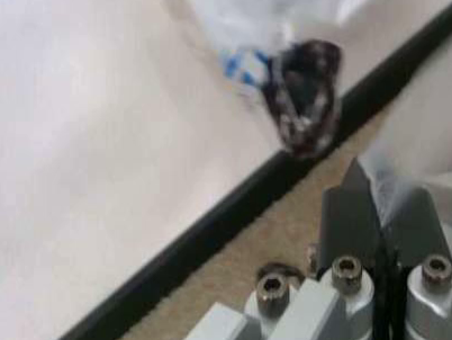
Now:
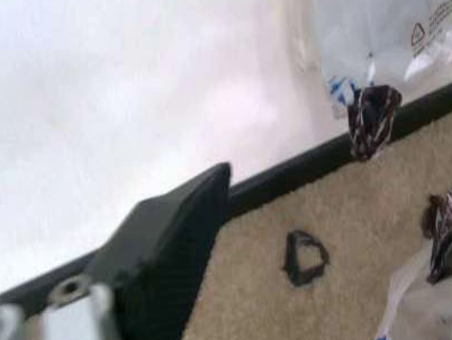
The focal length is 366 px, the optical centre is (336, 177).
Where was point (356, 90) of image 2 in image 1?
[268, 60]
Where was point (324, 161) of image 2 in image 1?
[288, 169]
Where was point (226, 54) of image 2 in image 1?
[108, 76]
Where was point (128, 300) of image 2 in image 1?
on the gripper
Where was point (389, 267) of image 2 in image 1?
hidden
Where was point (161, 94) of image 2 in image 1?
[34, 155]
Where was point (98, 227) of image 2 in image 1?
out of view
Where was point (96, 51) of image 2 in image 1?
out of view
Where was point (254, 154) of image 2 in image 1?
[195, 190]
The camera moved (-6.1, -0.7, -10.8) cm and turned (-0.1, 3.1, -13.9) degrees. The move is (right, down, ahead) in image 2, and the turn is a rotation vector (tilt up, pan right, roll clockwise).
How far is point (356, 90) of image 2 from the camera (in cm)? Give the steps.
In image 1: (268, 60)
Lens distortion: small, but non-square pixels can throw off triangulation
Depth: about 34.4 cm
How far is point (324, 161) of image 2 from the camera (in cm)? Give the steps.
In image 1: (288, 169)
Lens distortion: small
Without the rotation = (288, 169) rotated by (0.1, -3.1, 13.9) degrees = (271, 155)
Shift in x = 271 - 324 = -53 px
Pixels from centre = 271 - 336 = -65 px
Depth = (focal length * move right - pixels from centre * move ahead) / shift = (366 * (-6.1) - (-65) * (-10.8)) / (-53) = (-2232.6 - 702) / (-53) = -2934.6 / (-53) = 55.4 cm
